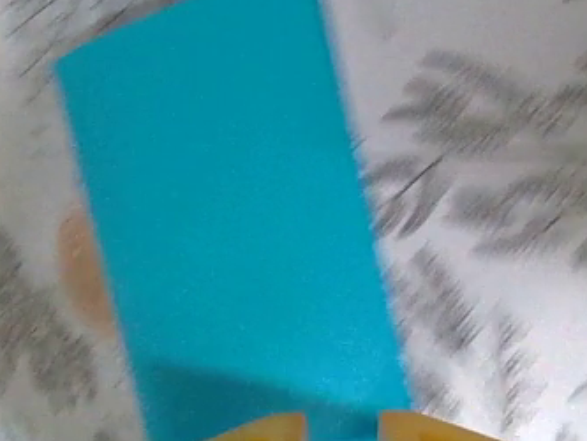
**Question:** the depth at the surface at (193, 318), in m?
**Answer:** Roughly 0.181 m from the viewpoint.

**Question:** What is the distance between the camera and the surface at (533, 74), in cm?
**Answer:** The camera is 10.9 cm from the surface at (533, 74).

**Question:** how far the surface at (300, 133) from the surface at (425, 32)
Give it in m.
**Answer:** My estimate is 0.036 m.

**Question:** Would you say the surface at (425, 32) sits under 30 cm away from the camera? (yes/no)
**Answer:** yes

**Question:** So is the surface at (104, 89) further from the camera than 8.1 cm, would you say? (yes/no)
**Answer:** yes

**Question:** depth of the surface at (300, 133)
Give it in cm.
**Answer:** Its depth is about 14.5 cm.

